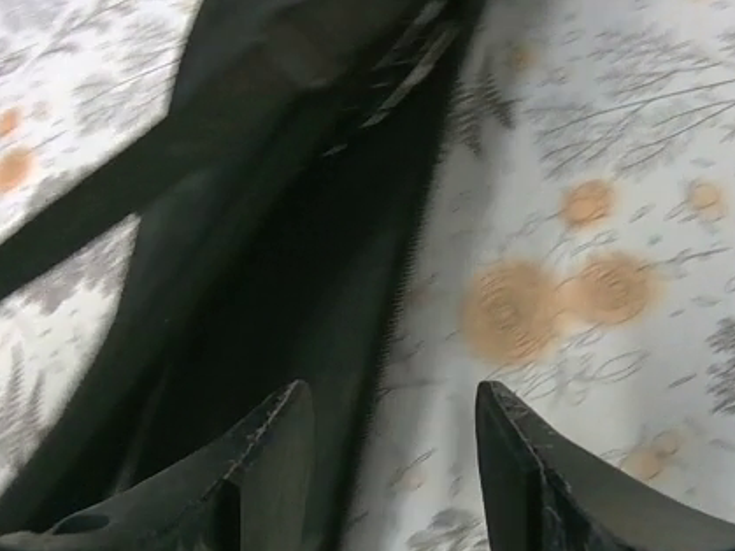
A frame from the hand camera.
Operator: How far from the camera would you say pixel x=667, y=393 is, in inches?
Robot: 9.6 in
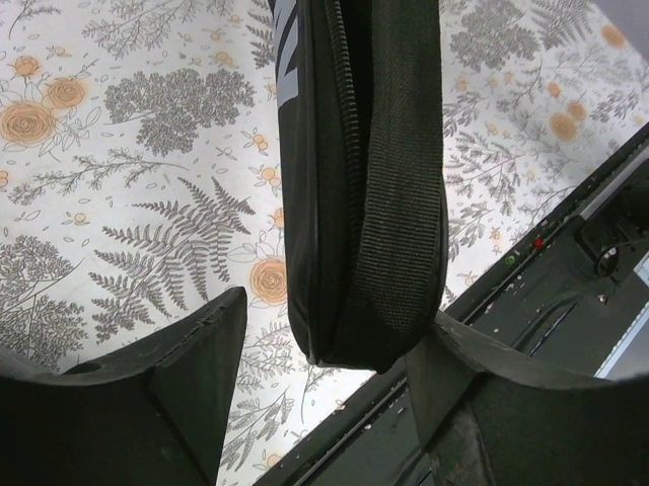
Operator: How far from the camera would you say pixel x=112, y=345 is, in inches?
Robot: 11.3 in
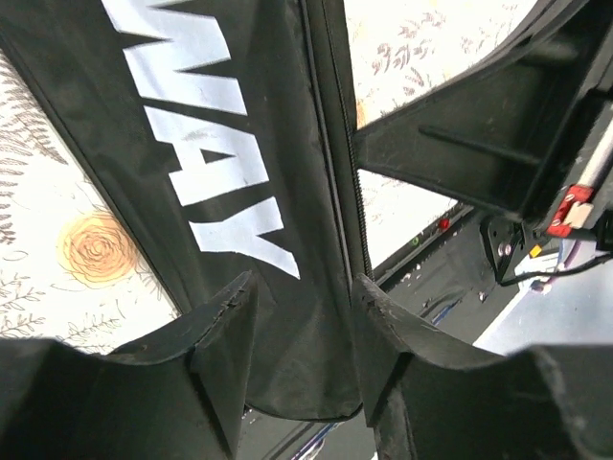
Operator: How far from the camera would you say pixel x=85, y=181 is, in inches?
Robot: 7.4 in
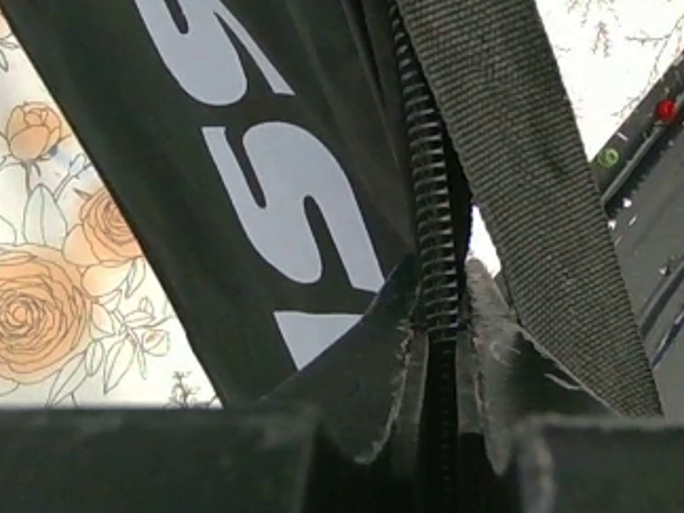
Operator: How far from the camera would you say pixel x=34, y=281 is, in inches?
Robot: 10.8 in
